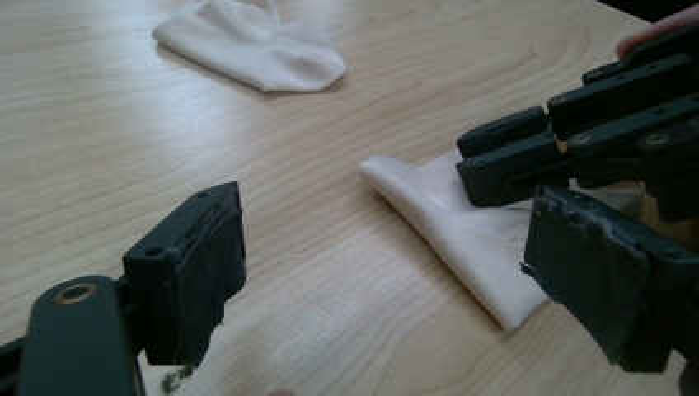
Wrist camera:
the point at (482, 325) depth value (metres): 0.133
the point at (610, 108) depth value (metres): 0.153
the point at (539, 149) depth value (metres): 0.137
the point at (2, 281) depth value (metres): 0.122
the point at (450, 51) depth value (metres): 0.279
